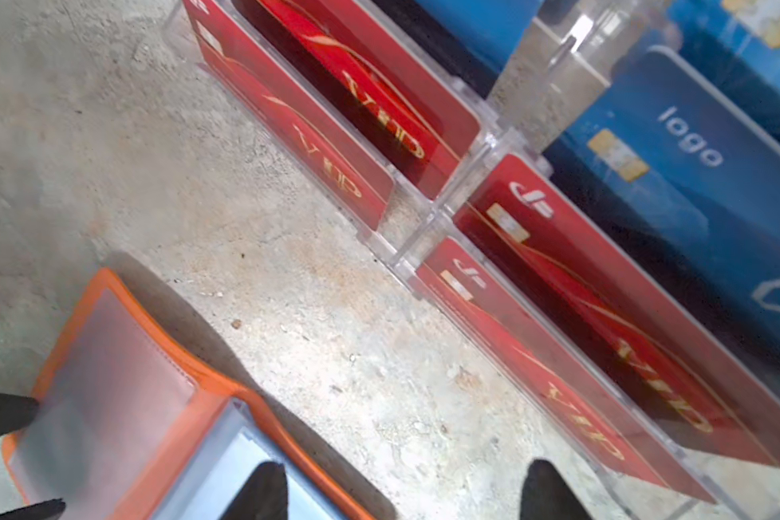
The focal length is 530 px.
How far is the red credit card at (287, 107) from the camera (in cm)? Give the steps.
Real span ≈ 8.5 cm
Edges: (183, 1), (386, 207)
Apparent span = sqrt((386 - 183)^2 + (207 - 1)^2) = 289 px
Depth = focal length * real span / apparent span = 530 * 8.5 / 289 = 15.6 cm
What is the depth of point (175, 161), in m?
0.21
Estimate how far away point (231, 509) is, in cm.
7.7
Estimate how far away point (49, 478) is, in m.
0.22
